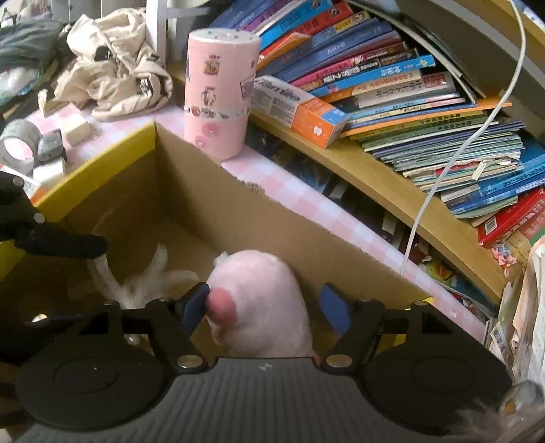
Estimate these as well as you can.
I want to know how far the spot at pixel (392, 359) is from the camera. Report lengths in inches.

2.1 inches

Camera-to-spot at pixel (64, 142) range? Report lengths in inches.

12.2 inches

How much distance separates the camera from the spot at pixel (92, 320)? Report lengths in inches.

2.7 inches

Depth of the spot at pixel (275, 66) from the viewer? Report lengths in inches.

13.5 inches

